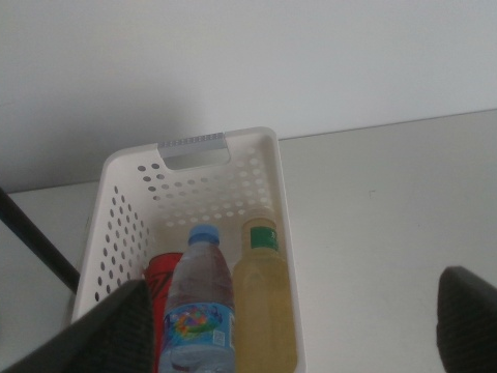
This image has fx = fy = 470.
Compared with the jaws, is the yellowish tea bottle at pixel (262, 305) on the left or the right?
Left
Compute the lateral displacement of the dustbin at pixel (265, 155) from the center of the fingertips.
Left: 2.4 centimeters
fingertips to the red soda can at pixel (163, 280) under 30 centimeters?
No
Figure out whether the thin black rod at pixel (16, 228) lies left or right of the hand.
Left
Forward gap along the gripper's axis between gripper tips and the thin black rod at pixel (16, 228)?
30.2 centimeters
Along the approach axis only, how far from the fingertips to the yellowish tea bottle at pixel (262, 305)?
25.7 centimeters
